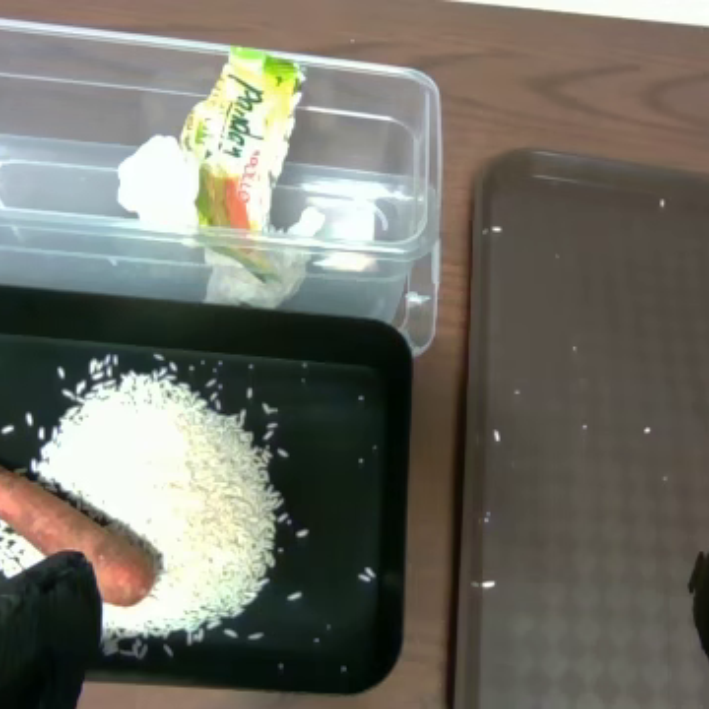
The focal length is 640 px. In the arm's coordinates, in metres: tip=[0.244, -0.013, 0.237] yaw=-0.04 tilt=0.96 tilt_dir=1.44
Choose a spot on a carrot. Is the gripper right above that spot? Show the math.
Carrot: at (40, 515)
Going straight down, the gripper lands at: (326, 665)
Error right in the image ≈ -0.143 m
Error up in the image ≈ 0.062 m
Image right, in the arm's axes = (cos(yaw), sin(yaw)) = (cos(-0.04), sin(-0.04)) = (0.999, -0.040)
Image up, in the arm's axes = (-sin(yaw), cos(yaw)) = (0.040, 0.999)
Move = error right × image right + error up × image up = -0.143 × (0.999, -0.040) + 0.062 × (0.040, 0.999) = (-0.140, 0.068) m
Target = tip + move = (0.244, -0.013) + (-0.140, 0.068) = (0.104, 0.055) m
Distance to move = √((-0.140)² + 0.068²) = 0.156 m
Lined up (within 0.02 m)? 0.156 ≥ 0.02, so no
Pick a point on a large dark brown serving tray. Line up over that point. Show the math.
Large dark brown serving tray: at (700, 406)
Going straight down, the gripper lands at: (326, 665)
Error right in the image ≈ 0.224 m
Error up in the image ≈ 0.148 m
Image right, in the arm's axes = (cos(yaw), sin(yaw)) = (cos(-0.04), sin(-0.04)) = (0.999, -0.040)
Image up, in the arm's axes = (-sin(yaw), cos(yaw)) = (0.040, 0.999)
Move = error right × image right + error up × image up = 0.224 × (0.999, -0.040) + 0.148 × (0.040, 0.999) = (0.230, 0.139) m
Target = tip + move = (0.244, -0.013) + (0.230, 0.139) = (0.474, 0.126) m
Distance to move = √(0.230² + 0.139²) = 0.269 m
Already lined up (within 0.02 m)? 0.269 ≥ 0.02, so no
